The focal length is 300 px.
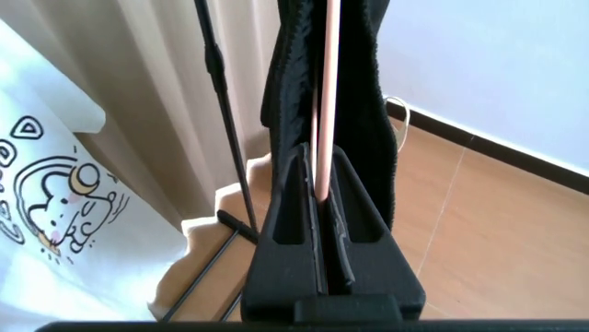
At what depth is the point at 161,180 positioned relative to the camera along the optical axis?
0.98 metres

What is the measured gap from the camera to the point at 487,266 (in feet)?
3.73

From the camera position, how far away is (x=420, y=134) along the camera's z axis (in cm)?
159.2

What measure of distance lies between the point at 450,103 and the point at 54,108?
146.6 centimetres

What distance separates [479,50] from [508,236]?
2.487 ft

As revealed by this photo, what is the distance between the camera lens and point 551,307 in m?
1.04

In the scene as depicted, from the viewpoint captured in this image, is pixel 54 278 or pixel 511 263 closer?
pixel 54 278

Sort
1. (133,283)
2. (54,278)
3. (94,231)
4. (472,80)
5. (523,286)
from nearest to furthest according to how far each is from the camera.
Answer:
(54,278)
(94,231)
(133,283)
(523,286)
(472,80)

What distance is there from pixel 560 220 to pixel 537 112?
0.47 meters

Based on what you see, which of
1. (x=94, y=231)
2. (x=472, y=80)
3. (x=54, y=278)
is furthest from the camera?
(x=472, y=80)

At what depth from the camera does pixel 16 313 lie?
0.985 feet

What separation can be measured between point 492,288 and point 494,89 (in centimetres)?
78.7

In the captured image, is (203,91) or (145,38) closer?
(145,38)

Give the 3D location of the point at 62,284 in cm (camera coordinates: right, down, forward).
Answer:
(-30.3, 15.6, 38.8)

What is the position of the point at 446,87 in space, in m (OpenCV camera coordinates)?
(0.697, -0.354, 1.359)

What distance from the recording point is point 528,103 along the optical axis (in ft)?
3.94

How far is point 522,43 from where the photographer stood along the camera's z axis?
1084 mm

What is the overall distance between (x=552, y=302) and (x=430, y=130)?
0.85 metres

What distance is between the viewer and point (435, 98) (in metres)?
1.43

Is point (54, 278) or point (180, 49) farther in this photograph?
point (180, 49)

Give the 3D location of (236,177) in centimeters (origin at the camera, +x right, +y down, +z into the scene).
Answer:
(-24.7, 5.3, 129.8)

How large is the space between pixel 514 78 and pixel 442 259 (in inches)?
30.02

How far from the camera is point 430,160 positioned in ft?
4.82
